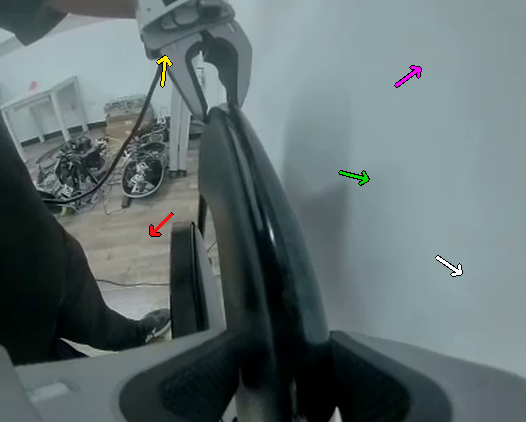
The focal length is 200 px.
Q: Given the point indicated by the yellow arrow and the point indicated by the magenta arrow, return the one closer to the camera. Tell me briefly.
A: The point indicated by the magenta arrow is closest.
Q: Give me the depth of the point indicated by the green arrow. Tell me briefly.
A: It's 182 mm away.
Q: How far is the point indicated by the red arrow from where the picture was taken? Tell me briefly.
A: 1266 mm, roughly.
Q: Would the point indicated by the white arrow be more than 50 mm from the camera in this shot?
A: yes
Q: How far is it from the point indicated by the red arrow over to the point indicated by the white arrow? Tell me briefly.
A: About 1462 mm, straight-line.
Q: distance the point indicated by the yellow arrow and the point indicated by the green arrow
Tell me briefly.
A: Somewhere around 249 mm.
